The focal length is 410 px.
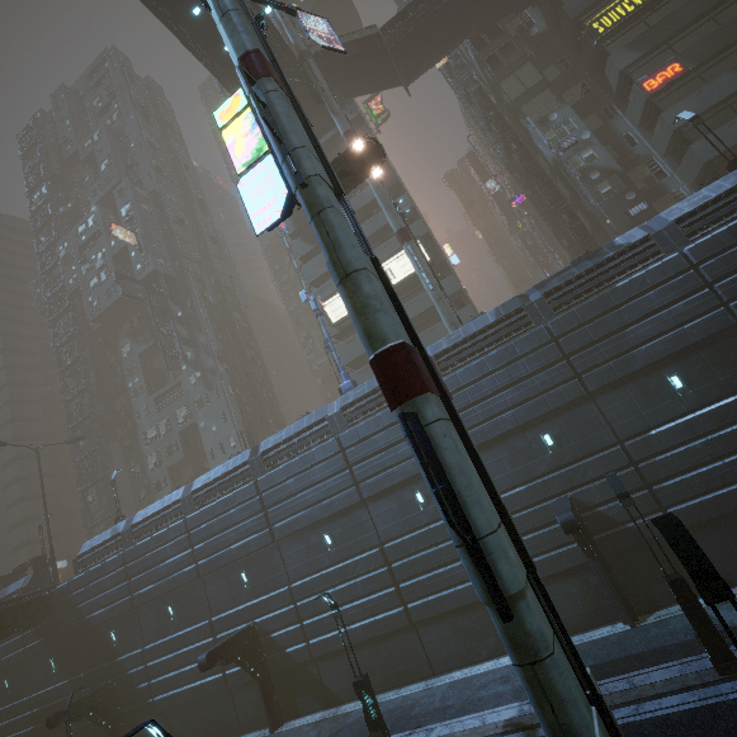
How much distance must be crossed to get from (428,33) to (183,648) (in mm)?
46404

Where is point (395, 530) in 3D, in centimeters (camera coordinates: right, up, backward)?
(134, -809, -2043)

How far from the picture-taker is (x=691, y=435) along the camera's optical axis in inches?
623

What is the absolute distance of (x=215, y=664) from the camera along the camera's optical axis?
19805 mm

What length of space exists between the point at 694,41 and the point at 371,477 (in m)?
35.2

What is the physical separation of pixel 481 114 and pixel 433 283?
86.4 feet

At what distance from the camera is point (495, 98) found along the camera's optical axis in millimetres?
35137

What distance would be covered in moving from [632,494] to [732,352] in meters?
6.81

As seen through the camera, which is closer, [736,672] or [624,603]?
[736,672]

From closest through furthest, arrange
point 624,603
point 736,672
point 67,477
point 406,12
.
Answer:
point 736,672 → point 624,603 → point 406,12 → point 67,477

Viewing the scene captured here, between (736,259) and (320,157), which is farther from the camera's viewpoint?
(736,259)

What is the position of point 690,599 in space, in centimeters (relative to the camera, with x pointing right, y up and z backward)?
(915, -655, -1156)

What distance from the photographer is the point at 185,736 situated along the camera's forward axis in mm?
23974

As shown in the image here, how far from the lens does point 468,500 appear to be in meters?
6.77

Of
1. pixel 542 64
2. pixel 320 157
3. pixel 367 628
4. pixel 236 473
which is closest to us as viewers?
pixel 320 157

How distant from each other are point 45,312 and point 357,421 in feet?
197

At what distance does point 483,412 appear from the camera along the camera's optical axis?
19.2m

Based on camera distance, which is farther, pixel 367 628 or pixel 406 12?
pixel 406 12

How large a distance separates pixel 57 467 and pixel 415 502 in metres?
65.9

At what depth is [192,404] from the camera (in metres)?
46.3

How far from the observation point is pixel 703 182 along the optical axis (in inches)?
1056

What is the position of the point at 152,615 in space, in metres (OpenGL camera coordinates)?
(-13.63, -15.63, -26.18)

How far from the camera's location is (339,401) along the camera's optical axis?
2342cm
